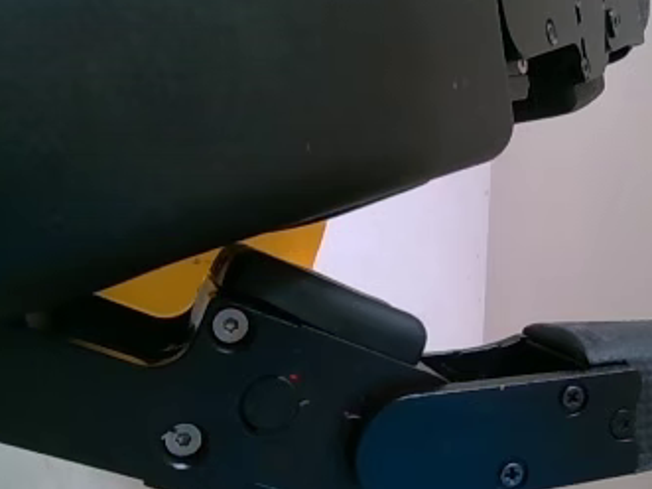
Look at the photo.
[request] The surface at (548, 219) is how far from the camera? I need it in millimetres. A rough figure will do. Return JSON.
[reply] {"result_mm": 681}
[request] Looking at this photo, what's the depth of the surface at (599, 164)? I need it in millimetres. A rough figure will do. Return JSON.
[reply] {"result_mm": 659}
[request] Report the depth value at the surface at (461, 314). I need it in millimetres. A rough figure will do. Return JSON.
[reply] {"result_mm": 646}
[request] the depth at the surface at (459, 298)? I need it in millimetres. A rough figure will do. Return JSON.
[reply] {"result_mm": 635}
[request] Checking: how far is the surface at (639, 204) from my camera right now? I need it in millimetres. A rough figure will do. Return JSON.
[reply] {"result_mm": 653}
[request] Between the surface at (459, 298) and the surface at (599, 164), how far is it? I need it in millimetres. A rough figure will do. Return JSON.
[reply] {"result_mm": 174}
